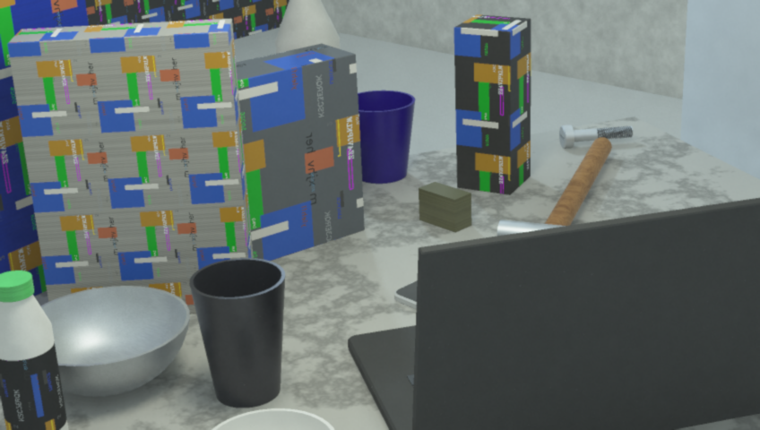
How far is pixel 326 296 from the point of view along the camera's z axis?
123.5cm

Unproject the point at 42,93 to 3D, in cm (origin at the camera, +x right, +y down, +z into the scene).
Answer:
(-30.6, -11.0, 111.9)

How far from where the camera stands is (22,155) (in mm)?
1215

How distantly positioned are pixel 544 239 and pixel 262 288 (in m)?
0.31

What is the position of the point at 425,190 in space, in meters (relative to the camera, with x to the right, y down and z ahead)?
(0.051, -0.028, 1.386)

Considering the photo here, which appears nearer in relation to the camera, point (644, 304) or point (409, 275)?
point (644, 304)

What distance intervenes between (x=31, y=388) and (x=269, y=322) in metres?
0.19

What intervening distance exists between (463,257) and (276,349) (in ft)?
0.87

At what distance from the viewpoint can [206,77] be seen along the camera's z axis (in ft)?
3.67

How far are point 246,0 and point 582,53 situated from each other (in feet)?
5.54

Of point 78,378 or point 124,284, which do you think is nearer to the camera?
point 78,378

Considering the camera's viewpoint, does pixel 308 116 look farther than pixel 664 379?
Yes

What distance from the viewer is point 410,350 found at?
3.601 ft

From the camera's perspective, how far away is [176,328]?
1.12 meters

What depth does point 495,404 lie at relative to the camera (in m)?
0.91

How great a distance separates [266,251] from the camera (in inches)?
51.67

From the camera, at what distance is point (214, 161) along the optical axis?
1.15 metres
